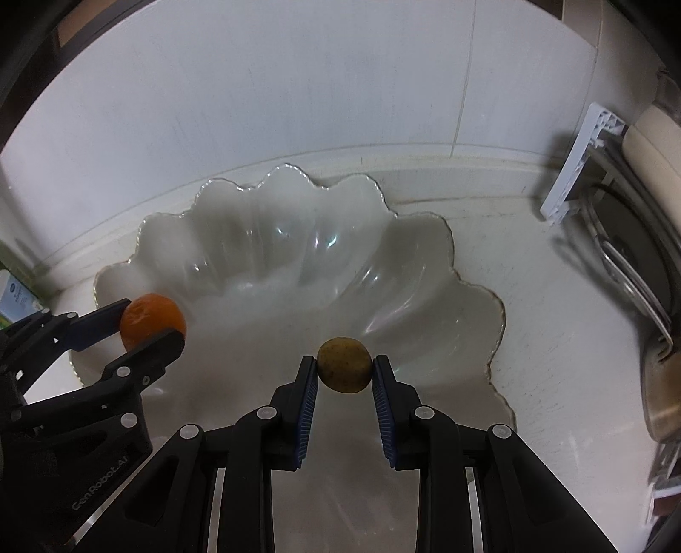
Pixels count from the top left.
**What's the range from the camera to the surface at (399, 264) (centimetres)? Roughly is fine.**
I'd say 16 centimetres.

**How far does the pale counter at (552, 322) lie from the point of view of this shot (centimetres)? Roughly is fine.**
Around 18 centimetres.

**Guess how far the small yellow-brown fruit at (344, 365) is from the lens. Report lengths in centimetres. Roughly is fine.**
Its depth is about 10 centimetres.

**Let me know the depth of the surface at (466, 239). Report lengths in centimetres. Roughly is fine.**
Somewhere near 23 centimetres.

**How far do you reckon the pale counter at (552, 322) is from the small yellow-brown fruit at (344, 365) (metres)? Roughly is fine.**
Close to 0.20 metres.

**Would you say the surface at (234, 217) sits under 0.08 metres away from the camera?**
Nope

